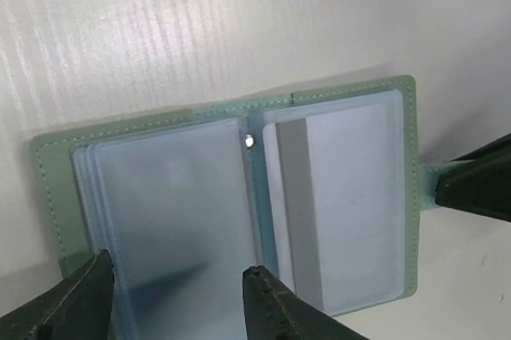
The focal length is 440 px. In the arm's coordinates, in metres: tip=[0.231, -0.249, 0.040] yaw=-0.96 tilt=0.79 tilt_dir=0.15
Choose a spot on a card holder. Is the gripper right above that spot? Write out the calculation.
Card holder: pixel (295, 182)
Spot straight below the gripper: (168, 266)
Error right in the picture ≈ 0.055 m
Error up in the picture ≈ 0.028 m
Picture right, in the arm's axes = (cos(yaw), sin(yaw)) = (cos(-0.96), sin(-0.96)) = (0.574, -0.819)
Picture up, in the arm's axes = (-sin(yaw), cos(yaw)) = (0.819, 0.574)
Move = error right × picture right + error up × picture up = 0.055 × (0.574, -0.819) + 0.028 × (0.819, 0.574) = (0.055, -0.029) m
New position = tip + move = (0.231, -0.249) + (0.055, -0.029) = (0.286, -0.278) m
Distance to move = √(0.055² + (-0.029)²) = 0.062 m
Lined up (within 0.02 m)? 0.062 ≥ 0.02, so no
